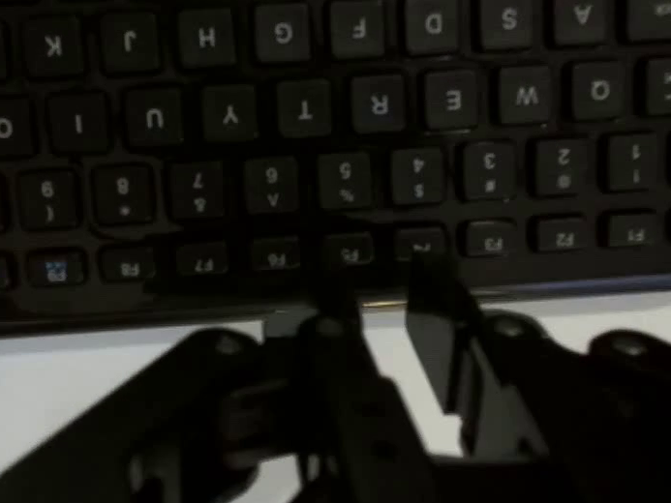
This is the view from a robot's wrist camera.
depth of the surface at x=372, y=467 8.8 cm
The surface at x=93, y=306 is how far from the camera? 18.3 cm
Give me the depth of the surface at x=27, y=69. 16.7 cm
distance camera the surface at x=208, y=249 18.3 cm
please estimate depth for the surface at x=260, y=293 18.9 cm
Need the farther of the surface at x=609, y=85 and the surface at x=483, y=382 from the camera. the surface at x=609, y=85
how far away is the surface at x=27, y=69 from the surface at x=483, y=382 12.8 cm
